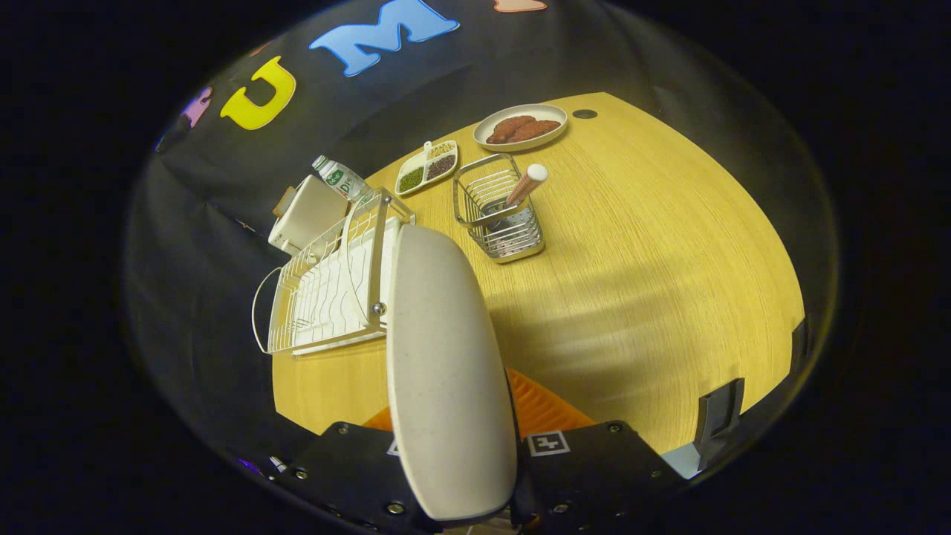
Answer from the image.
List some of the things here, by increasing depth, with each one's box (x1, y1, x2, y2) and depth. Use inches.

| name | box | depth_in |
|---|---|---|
| utensil with brown handle | [505, 163, 549, 207] | 5.7 |
| metal wire basket | [453, 153, 545, 263] | 11.3 |
| brown fried food | [506, 120, 561, 143] | 15.0 |
| brown fried food | [487, 115, 536, 143] | 16.4 |
| white dish rack | [252, 188, 415, 359] | 17.1 |
| white oval plate | [473, 104, 568, 152] | 17.8 |
| white box | [268, 175, 348, 256] | 18.1 |

